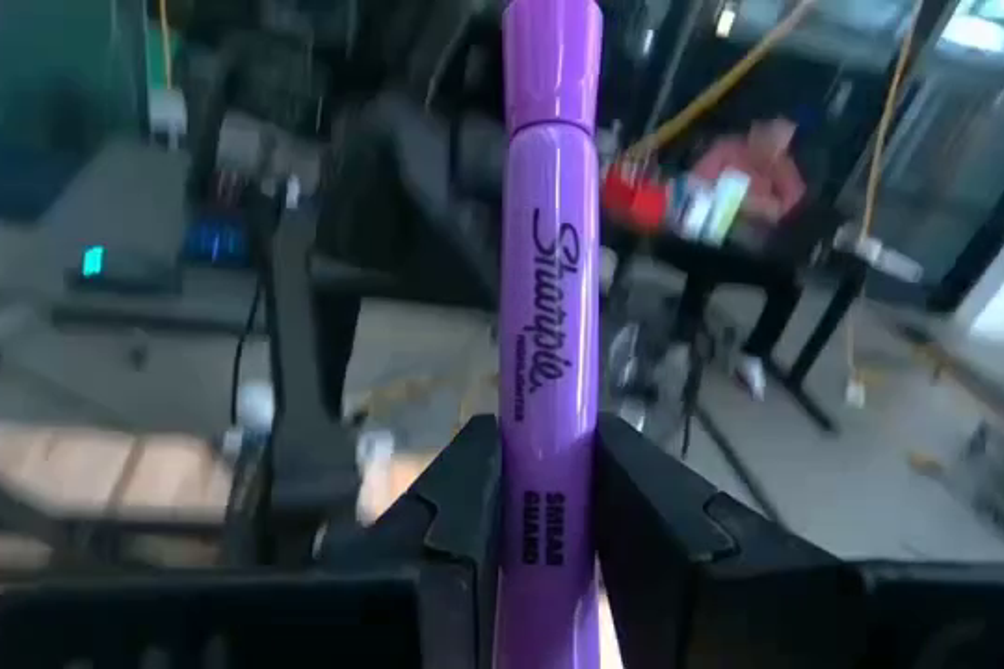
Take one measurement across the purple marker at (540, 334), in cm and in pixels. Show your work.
Physical span ≈ 1.4 cm
Opposite edges: (500, 334), (597, 334)
Apparent span = 597 - 500 = 97 px
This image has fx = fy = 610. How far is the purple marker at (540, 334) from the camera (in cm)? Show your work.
Distance = focal length · physical span / apparent span = 610 · 1.4 / 97 = 8.8 cm
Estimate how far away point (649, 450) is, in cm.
8.9
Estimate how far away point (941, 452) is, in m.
2.932
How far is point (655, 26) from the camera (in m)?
3.166
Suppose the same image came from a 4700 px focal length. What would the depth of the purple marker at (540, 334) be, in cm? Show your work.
Distance = focal length · physical span / apparent span = 4700 · 1.4 / 97 = 67.8 cm
